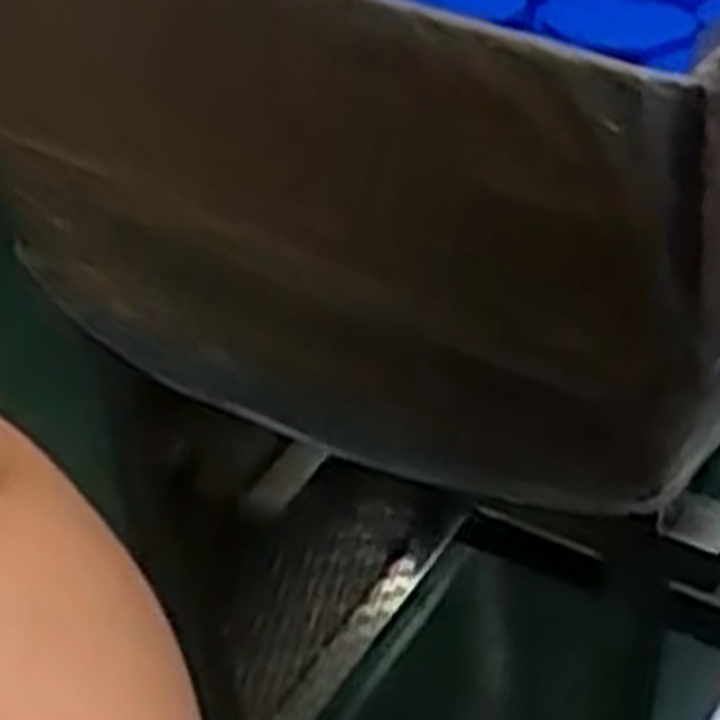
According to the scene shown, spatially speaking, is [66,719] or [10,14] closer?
[66,719]

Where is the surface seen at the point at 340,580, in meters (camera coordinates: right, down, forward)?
(-0.019, 0.220, 1.512)

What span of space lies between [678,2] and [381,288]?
9.41 inches

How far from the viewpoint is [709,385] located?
0.724 m

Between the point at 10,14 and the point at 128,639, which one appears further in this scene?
the point at 10,14

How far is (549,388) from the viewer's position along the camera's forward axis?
0.769 metres

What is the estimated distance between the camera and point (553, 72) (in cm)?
65.2

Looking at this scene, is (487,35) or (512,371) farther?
(512,371)

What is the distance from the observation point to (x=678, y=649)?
1608 millimetres

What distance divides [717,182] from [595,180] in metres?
0.055

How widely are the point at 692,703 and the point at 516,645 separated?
0.754 feet

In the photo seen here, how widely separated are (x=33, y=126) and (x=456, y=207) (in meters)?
0.287

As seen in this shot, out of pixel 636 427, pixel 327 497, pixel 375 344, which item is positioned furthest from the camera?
pixel 327 497

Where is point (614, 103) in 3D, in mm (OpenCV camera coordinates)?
(109, -109, 646)

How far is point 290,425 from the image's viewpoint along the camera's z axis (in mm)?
919

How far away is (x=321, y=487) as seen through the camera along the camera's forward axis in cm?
141.8

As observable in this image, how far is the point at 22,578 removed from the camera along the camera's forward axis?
11.83 inches

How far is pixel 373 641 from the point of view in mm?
1709

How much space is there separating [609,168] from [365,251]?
6.23 inches

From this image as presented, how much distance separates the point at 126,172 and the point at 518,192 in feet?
0.887

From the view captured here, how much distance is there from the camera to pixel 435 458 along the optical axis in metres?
0.859

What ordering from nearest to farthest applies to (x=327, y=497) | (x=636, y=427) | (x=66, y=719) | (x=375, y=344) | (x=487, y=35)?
(x=66, y=719)
(x=487, y=35)
(x=636, y=427)
(x=375, y=344)
(x=327, y=497)

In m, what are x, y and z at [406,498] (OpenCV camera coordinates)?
(0.049, 0.144, 1.573)
